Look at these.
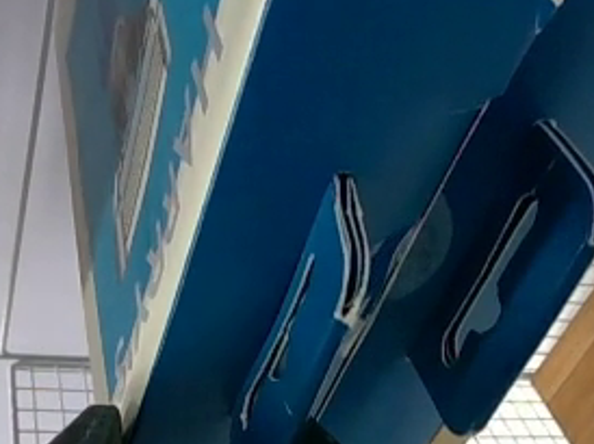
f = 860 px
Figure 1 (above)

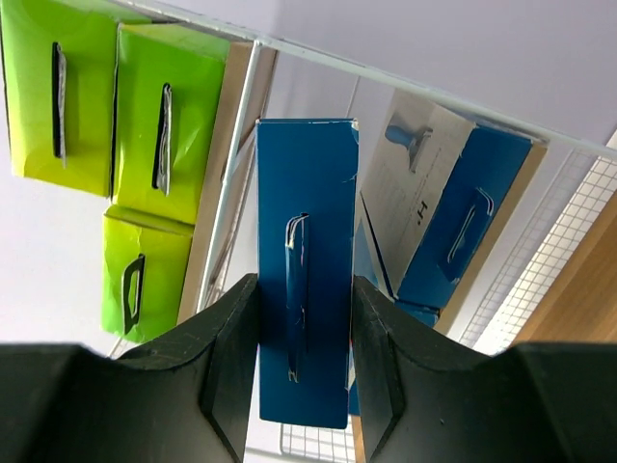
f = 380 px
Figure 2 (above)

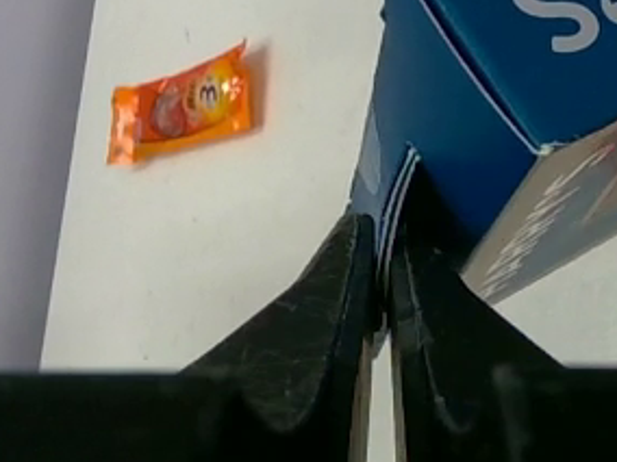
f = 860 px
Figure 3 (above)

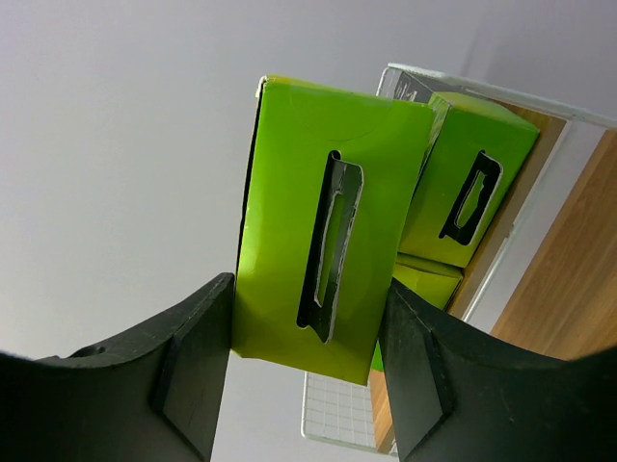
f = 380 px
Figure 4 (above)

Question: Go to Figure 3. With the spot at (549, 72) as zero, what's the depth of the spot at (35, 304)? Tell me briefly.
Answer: 0.80 m farther.

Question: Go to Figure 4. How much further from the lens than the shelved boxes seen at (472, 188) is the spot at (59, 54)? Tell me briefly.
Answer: 0.22 m behind.

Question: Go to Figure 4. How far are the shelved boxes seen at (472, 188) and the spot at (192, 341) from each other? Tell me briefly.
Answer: The distance is about 0.18 m.

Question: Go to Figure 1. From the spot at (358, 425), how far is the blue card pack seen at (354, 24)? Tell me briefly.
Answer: About 0.09 m apart.

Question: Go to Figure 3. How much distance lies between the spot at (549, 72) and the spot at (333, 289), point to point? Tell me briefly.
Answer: I get 0.04 m.

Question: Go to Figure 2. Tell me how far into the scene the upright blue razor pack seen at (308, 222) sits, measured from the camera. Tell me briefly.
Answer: Maybe 0.12 m.

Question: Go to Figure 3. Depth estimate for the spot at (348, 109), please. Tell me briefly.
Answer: The spot at (348, 109) sits about 0.57 m away.

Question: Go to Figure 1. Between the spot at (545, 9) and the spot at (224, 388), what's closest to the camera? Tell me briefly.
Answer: Pretty sure it's the spot at (545, 9).

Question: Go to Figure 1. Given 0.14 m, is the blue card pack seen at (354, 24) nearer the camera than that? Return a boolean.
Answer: true

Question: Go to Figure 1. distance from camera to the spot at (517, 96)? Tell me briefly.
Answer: Maybe 0.13 m.

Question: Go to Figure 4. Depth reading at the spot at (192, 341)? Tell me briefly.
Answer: It's roughly 0.09 m from the lens.

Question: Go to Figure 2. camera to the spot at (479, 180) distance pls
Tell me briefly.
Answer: Somewhere near 0.20 m.

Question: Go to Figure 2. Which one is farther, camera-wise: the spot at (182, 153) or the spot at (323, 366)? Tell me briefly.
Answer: The farther one is the spot at (182, 153).

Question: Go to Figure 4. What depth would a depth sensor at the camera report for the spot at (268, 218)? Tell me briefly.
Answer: Around 0.12 m.

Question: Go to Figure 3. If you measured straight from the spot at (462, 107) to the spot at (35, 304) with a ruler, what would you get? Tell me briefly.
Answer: That's roughly 0.84 m.

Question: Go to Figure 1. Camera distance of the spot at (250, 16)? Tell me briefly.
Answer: I'd estimate 0.10 m.

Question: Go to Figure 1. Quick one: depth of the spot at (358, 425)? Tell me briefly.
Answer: Approximately 0.17 m.

